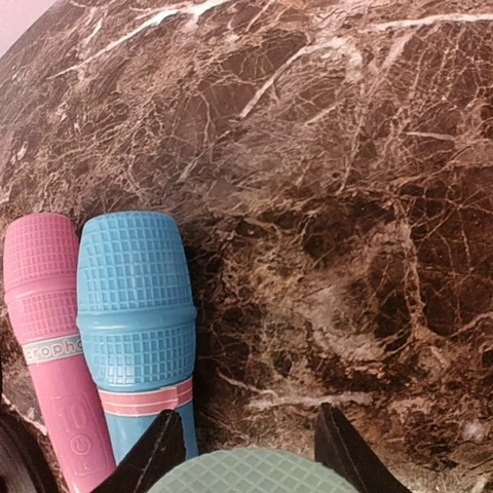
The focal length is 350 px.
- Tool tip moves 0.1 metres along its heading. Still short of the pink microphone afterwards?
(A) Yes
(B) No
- B
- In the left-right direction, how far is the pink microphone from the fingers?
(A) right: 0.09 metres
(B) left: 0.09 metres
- B
